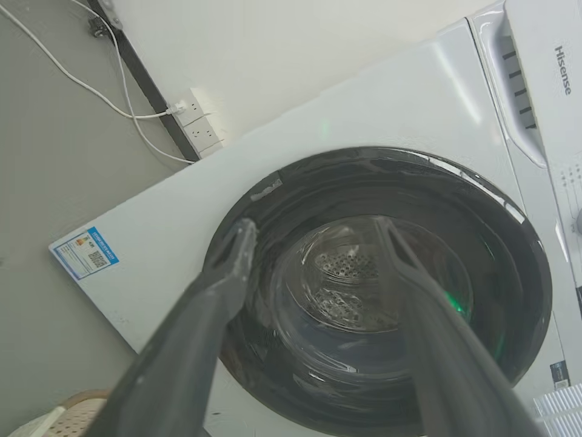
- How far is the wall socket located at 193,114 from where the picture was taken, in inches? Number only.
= 41.6
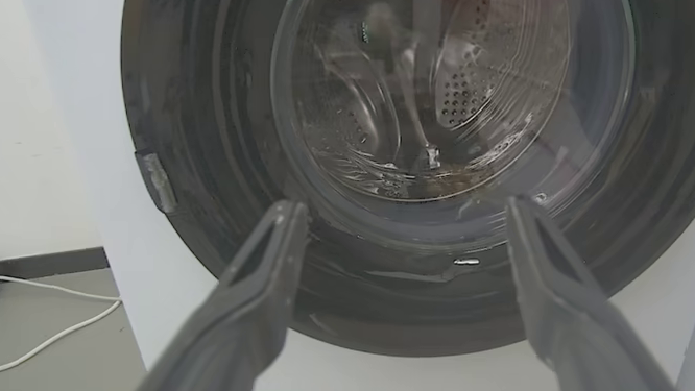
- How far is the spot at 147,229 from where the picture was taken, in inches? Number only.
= 18.0
